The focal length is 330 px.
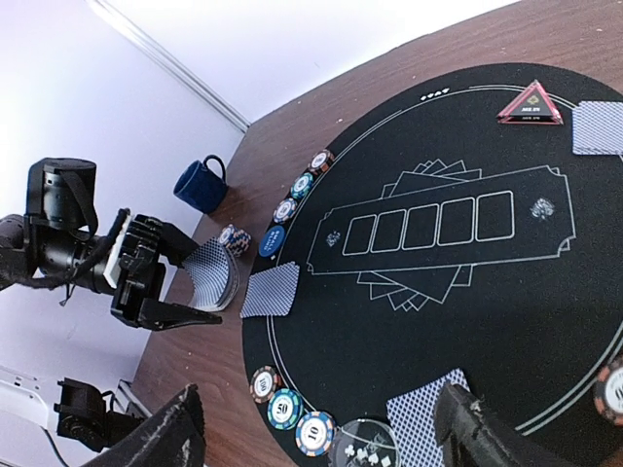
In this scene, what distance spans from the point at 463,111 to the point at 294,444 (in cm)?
38.3

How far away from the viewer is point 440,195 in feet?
0.981

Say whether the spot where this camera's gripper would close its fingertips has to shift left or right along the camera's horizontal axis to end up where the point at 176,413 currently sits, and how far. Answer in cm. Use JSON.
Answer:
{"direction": "left", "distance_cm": 3.9}

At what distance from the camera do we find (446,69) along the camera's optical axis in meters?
0.402

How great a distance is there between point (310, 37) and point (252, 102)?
0.270m

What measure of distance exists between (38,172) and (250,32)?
0.554m

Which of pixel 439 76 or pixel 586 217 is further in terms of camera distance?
pixel 439 76

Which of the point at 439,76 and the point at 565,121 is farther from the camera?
the point at 439,76

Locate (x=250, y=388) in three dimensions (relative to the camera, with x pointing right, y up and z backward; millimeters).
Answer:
(-69, -166, -315)

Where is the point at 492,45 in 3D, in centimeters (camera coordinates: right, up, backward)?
(24.3, 25.6, -36.2)

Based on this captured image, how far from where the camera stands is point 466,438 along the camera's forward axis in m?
0.069

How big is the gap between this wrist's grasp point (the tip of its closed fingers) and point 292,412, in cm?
20.7

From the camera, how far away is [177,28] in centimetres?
64.3

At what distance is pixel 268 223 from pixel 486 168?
1.041 ft

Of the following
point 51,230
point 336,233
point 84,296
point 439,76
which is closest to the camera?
point 51,230

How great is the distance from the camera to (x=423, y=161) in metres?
0.337

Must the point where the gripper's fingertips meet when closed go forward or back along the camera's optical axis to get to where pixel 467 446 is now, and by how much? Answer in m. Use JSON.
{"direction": "back", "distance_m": 0.023}

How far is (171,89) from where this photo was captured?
2.444 ft

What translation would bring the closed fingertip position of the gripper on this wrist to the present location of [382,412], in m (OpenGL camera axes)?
(0.048, -0.083, -0.130)

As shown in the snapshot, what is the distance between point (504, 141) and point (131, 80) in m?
0.794

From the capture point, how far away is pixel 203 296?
10.99 inches

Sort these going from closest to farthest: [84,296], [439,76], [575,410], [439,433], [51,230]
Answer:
1. [439,433]
2. [575,410]
3. [51,230]
4. [439,76]
5. [84,296]

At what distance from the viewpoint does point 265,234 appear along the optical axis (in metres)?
0.461

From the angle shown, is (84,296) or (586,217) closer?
(586,217)

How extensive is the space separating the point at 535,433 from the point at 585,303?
0.293 ft

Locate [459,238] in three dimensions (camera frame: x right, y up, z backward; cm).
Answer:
(12.0, -0.7, -26.0)

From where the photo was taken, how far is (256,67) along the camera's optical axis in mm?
707
